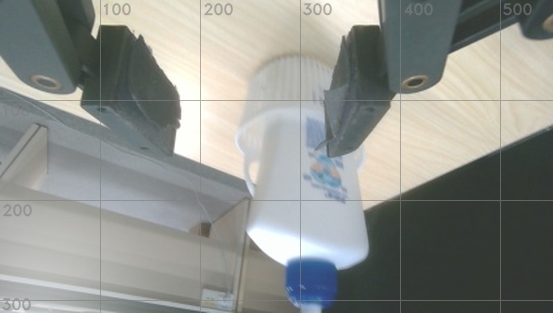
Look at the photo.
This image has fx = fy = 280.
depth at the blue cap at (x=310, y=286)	0.6 feet
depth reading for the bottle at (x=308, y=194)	0.7 feet
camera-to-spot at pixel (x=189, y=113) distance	1.3 feet
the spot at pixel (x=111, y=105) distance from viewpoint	0.2 feet
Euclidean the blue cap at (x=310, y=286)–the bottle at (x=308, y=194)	0.2 feet
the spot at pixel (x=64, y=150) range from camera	5.2 feet
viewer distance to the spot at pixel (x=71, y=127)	4.7 feet
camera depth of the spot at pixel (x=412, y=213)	4.1 feet
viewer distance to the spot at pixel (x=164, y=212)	7.0 feet
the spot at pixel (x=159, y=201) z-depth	6.6 feet
